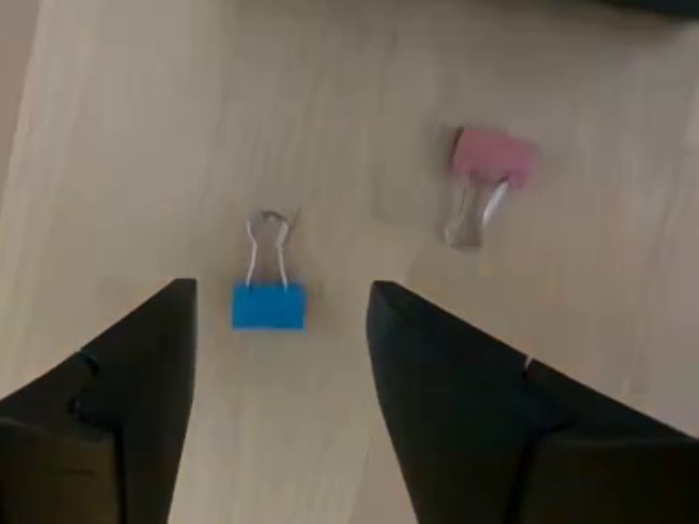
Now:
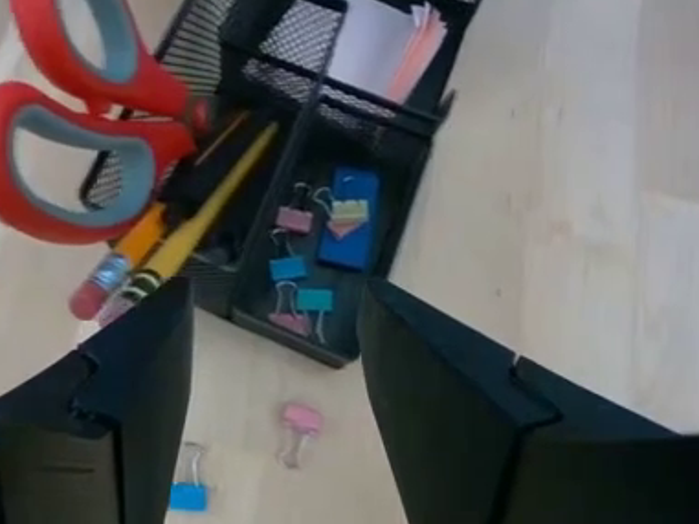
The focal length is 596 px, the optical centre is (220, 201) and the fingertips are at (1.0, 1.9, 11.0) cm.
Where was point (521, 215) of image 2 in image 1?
out of view
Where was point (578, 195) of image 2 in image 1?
out of view
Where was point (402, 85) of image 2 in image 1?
out of view
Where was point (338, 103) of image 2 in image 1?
out of view
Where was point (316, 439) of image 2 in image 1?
[518, 193]
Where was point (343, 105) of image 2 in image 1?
out of view
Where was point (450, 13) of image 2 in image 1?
out of view
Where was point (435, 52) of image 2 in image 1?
out of view
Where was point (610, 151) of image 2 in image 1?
out of view
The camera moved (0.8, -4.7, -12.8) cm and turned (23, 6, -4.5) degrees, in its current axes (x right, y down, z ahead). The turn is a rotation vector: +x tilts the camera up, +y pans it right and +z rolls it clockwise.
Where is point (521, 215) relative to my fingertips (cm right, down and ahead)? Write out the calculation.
In image 1: out of view, so can't triangulate
Depth by eye ≈ 28.4 cm
Right of the camera ≈ 14.5 cm
Down from the camera ≈ 0.6 cm
Offset = (right, down, depth) − fingertips = (14.5, 0.6, 28.4) − (1.0, 1.9, 11.0) = (13.5, -1.3, 17.4) cm
If I closed now, would that point be between the fingertips? no
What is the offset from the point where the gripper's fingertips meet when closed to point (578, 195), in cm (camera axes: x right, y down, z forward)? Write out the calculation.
In image 1: out of view, so can't triangulate
Depth by eye ≈ 28.7 cm
Right of the camera ≈ 17.5 cm
Down from the camera ≈ -0.3 cm
Offset = (right, down, depth) − fingertips = (17.5, -0.3, 28.7) − (1.0, 1.9, 11.0) = (16.5, -2.2, 17.7) cm
If I closed now, would that point be between the fingertips? no
